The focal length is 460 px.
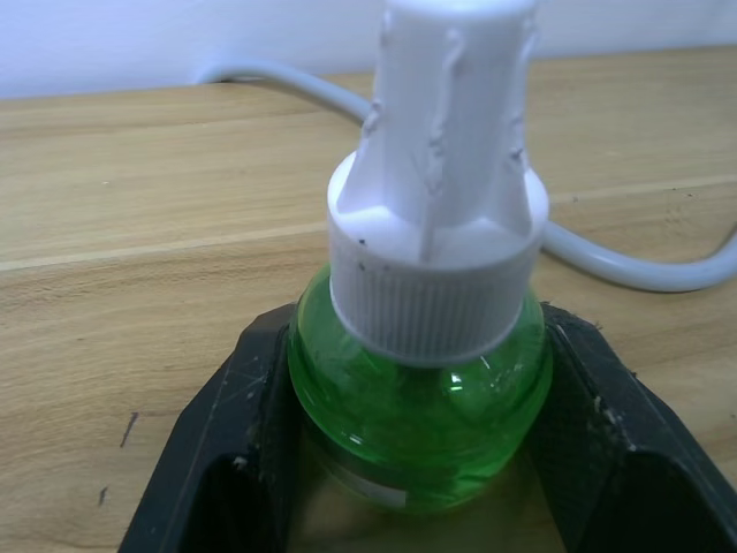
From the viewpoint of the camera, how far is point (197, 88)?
0.621 feet

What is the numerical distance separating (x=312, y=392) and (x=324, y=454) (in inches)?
0.57

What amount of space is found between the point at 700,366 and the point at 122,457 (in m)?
0.122

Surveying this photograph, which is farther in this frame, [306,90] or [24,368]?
[306,90]

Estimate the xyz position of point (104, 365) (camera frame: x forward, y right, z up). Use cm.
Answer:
(9.7, -5.6, -2.1)

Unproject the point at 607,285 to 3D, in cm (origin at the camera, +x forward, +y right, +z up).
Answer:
(11.5, 6.3, -0.4)

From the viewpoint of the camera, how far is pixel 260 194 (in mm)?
137

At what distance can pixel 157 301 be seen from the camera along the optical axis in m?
0.109

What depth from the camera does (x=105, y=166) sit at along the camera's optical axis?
14.8 centimetres

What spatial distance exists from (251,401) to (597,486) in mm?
50

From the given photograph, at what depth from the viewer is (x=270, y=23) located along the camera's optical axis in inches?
7.20

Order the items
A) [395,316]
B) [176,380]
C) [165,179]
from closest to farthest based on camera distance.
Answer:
[395,316] < [176,380] < [165,179]

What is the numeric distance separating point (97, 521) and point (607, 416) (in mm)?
84

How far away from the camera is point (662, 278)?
0.112 metres

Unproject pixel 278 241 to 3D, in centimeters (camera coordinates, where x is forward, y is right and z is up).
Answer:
(12.4, -2.4, 0.8)

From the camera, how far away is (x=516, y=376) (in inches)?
2.60

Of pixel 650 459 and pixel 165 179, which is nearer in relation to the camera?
pixel 650 459

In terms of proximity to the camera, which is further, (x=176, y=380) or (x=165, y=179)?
(x=165, y=179)

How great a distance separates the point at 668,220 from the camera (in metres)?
0.134

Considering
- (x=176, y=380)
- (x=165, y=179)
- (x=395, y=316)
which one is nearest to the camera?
(x=395, y=316)

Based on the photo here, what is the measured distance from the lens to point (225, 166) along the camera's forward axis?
0.148 m

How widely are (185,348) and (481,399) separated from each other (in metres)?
0.068
